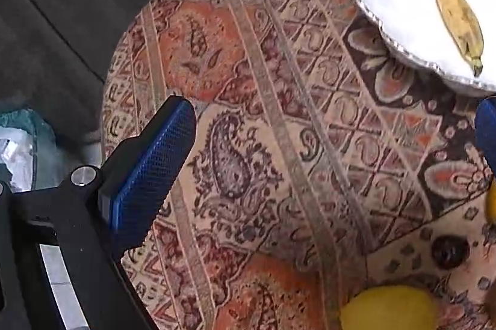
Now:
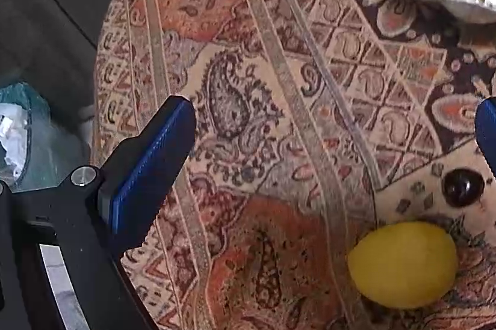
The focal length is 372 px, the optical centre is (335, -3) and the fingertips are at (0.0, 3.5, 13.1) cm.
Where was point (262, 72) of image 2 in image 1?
[263, 135]
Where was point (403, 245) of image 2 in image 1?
[389, 307]
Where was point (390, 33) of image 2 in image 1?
[387, 99]
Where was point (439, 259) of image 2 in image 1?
[422, 319]
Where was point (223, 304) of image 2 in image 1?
out of view
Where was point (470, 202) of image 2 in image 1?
[455, 265]
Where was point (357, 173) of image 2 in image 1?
[351, 235]
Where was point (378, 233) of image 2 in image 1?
[368, 292]
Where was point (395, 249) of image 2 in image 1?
[382, 310]
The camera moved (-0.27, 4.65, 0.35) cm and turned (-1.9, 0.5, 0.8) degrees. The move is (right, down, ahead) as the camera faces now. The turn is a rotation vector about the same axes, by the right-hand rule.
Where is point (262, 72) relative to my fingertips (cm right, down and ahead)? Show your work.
Match in image 1: (263, 135)
Lens distortion: too large to triangulate
Estimated depth ≈ 29.2 cm
Right of the camera ≈ -5.9 cm
Down from the camera ≈ 6.1 cm
Offset = (right, down, depth) - fingertips = (-5.9, 6.1, 29.2) - (0.0, 3.5, 13.1) = (-5.9, 2.6, 16.1) cm
If I closed now, would that point be between the fingertips? no
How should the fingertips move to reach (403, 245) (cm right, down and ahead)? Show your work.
Match in image 1: (389, 307)
Lens distortion: too large to triangulate
Estimated depth ≈ 16.3 cm
Right of the camera ≈ 3.6 cm
Down from the camera ≈ 13.2 cm
Offset = (right, down, depth) - fingertips = (3.6, 13.2, 16.3) - (0.0, 3.5, 13.1) = (3.6, 9.7, 3.2) cm
If I closed now, would that point be between the fingertips? no
